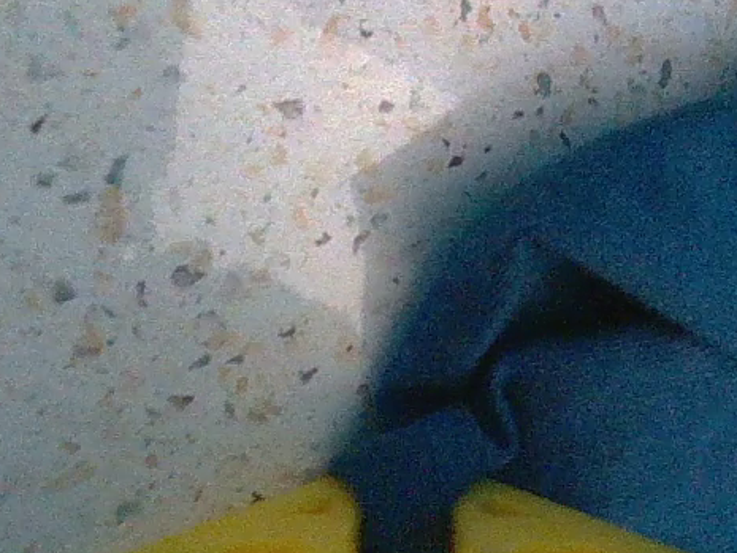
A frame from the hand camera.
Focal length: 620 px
> Please tell me the depth of the point at column 382, row 314 as seen from the camera. Round it.
The camera is 0.09 m from the point at column 382, row 314.
> Please tell me the depth of the point at column 723, row 206 as seen from the camera. Round it.
The camera is 0.08 m from the point at column 723, row 206.
> Please tell me the depth of the point at column 479, row 482 as seen from the camera. Round it.
The camera is 0.08 m from the point at column 479, row 482.
> Please tell me the depth of the point at column 157, row 360 as seen from the camera. Round it.
The camera is 0.08 m from the point at column 157, row 360.
> Please tell me the depth of the point at column 62, row 168 as seen from the camera. Round it.
The camera is 0.07 m from the point at column 62, row 168.
> Please tell me the depth of the point at column 137, row 34 as seen from the camera. Round it.
The camera is 0.07 m from the point at column 137, row 34.
